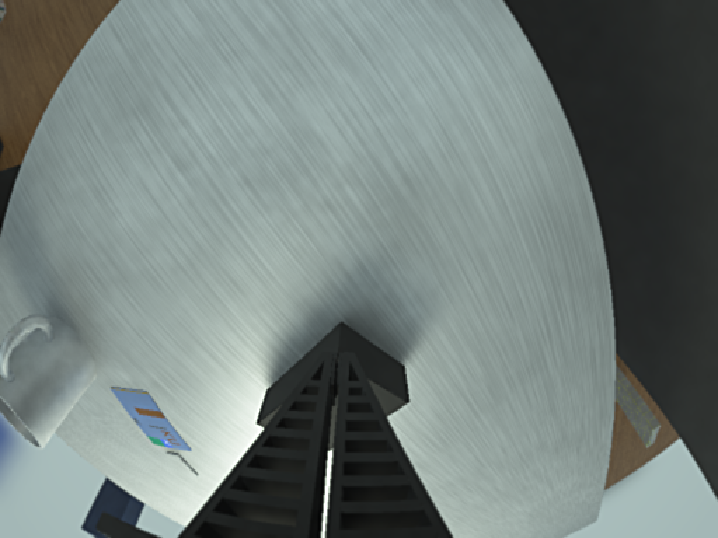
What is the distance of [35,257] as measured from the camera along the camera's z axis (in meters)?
0.151

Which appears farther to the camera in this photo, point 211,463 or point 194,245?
point 211,463

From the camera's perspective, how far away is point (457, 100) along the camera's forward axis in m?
0.115

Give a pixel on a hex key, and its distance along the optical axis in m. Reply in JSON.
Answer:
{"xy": [183, 461], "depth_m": 0.245}

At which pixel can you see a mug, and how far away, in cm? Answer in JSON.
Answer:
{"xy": [44, 376], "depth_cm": 13.7}

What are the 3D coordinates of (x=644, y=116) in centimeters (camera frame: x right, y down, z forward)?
(44.9, -23.9, 30.0)

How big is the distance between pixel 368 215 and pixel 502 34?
10.6 centimetres

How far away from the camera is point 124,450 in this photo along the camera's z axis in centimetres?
26.3

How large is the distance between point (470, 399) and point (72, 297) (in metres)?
0.302

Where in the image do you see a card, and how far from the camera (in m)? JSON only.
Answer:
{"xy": [149, 418], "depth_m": 0.218}

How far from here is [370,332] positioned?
166 millimetres

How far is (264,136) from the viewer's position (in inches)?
4.86

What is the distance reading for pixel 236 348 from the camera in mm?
174

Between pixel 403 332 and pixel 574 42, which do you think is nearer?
pixel 403 332

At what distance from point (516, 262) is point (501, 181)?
44 millimetres

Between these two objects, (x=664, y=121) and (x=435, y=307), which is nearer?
(x=435, y=307)

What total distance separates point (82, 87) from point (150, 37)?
56 mm

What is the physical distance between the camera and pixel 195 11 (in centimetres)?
9.5

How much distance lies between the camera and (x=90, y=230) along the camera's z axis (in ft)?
0.466

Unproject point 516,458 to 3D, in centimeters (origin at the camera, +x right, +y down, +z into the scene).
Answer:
(15.0, 18.1, 23.2)
